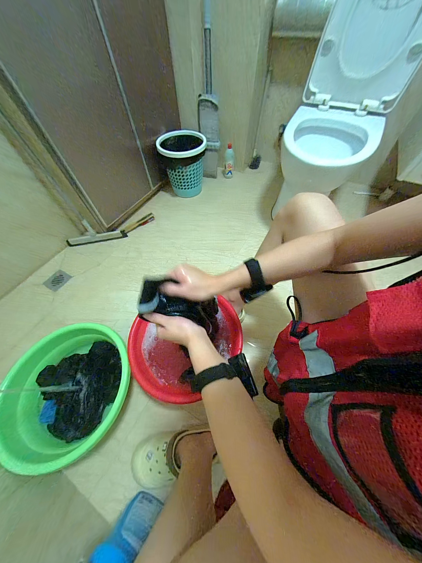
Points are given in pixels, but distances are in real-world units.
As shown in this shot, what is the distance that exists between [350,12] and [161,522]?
146.3 cm

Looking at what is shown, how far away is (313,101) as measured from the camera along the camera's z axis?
80.5 cm

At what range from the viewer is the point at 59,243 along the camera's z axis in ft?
3.049

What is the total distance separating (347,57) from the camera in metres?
0.699

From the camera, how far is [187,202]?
1122 mm

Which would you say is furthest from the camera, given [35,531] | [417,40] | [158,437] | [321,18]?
[321,18]

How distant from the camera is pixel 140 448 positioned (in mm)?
510

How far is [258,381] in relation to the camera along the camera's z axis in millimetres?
617

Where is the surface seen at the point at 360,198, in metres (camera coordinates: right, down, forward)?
(0.923, -0.513, 1.101)

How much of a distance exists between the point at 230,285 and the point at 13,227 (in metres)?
1.030

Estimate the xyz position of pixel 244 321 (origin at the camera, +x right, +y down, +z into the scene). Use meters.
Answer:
(0.136, 0.166, 0.735)

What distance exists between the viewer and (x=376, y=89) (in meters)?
0.712

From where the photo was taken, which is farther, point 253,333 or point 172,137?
point 172,137

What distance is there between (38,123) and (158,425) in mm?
1037

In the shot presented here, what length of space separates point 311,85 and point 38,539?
5.308 feet

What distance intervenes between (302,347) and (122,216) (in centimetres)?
105.1

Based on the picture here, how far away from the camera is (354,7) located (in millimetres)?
611

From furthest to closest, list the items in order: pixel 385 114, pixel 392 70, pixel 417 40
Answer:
1. pixel 385 114
2. pixel 392 70
3. pixel 417 40

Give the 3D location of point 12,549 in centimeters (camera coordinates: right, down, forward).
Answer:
(-35.4, 48.0, 32.0)

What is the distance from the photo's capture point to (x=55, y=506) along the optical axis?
421 millimetres

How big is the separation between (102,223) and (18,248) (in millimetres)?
367

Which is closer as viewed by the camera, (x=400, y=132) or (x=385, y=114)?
(x=385, y=114)
